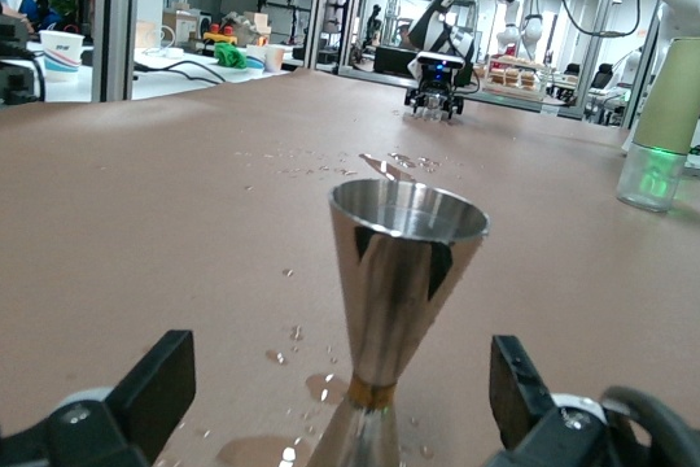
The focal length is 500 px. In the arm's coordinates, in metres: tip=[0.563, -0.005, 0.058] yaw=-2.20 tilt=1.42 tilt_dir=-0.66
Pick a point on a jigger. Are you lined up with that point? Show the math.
Jigger: at (403, 267)
Spot straight below the gripper: (343, 359)
Offset right in the image ≈ 0.012 m
Offset up in the image ≈ -0.018 m (measured parallel to the ground, though from here the point appears above the landing spot)
Image right, in the arm's axes = (cos(yaw), sin(yaw)) = (cos(-2.20), sin(-2.20)) = (-0.589, -0.808)
Image up, in the arm's axes = (-sin(yaw), cos(yaw)) = (0.808, -0.589)
Move = offset right × image right + offset up × image up = 0.012 × (-0.589, -0.808) + (-0.018) × (0.808, -0.589) = (-0.022, 0.001) m
Target = tip + move = (0.563, -0.005) + (-0.022, 0.001) = (0.541, -0.004) m
Length of the move = √((-0.022)² + 0.001²) = 0.022 m
Lined up (within 0.02 m)? 0.022 ≥ 0.02, so no
